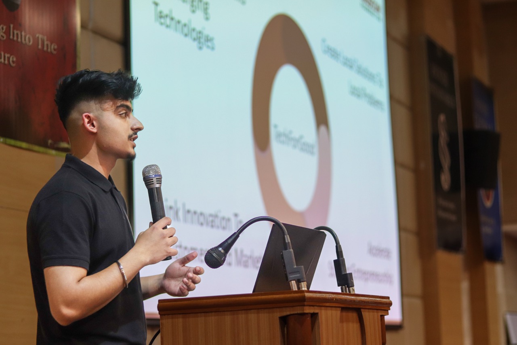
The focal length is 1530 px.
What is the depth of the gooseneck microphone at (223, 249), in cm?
473.9
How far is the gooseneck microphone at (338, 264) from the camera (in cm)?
504.2
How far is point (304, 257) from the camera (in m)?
4.846
